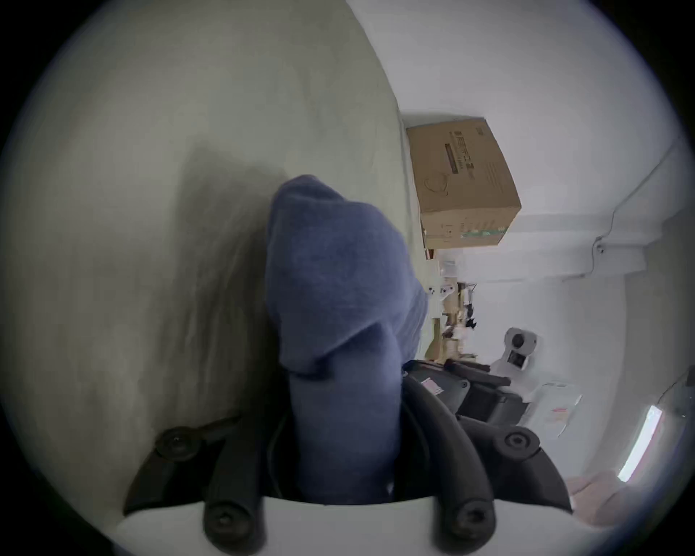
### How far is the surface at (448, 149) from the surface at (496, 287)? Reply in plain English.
Taking depth into account, the surface at (448, 149) and the surface at (496, 287) are 100.4 in apart.

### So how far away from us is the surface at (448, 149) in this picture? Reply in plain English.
The camera sees the surface at (448, 149) at a depth of 33.1 in.

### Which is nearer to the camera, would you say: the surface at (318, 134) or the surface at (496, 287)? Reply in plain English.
Comparing the surface at (318, 134) with the surface at (496, 287), the nearer to the camera is the surface at (318, 134).

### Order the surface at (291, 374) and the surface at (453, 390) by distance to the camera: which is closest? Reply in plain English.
Out of the surface at (291, 374) and the surface at (453, 390), closest to the camera is the surface at (291, 374).

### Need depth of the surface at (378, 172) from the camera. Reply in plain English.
The surface at (378, 172) lies at roughly 9.9 in from the camera.

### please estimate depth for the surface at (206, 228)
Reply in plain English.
The distance between the camera and the surface at (206, 228) comes out to 2.3 in.

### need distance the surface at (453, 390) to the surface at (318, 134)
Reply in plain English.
In the real scene, the surface at (453, 390) and the surface at (318, 134) are separated by 8.7 in, point to point.

